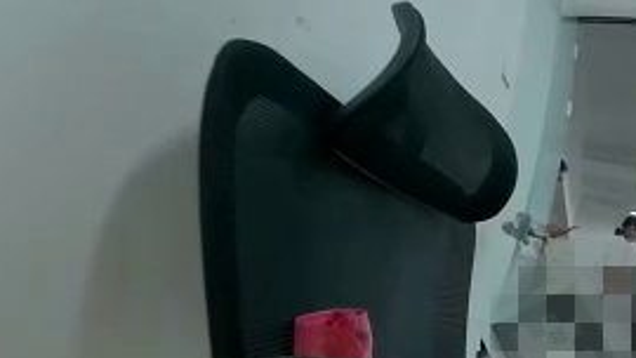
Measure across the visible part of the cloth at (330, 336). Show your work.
Physical span ≈ 6.1 cm
Opposite edges: (293, 336), (371, 336)
Span in pixels = 371 - 293 = 78 px
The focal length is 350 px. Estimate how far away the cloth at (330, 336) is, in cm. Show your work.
Distance from the camera = focal length · physical span / span in pixels = 350 · 6.1 / 78 = 27.4 cm
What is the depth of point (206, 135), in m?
0.226
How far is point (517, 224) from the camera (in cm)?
88.4
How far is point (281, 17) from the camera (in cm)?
37.2
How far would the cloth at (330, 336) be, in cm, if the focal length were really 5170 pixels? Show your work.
Distance from the camera = focal length · physical span / span in pixels = 5170 · 6.1 / 78 = 404.3 cm
